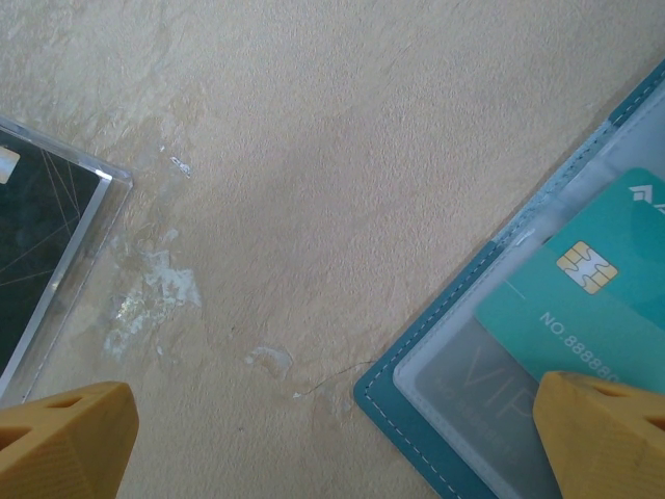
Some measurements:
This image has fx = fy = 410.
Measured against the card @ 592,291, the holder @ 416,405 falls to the left in the image.
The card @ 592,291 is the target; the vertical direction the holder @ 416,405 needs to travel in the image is up.
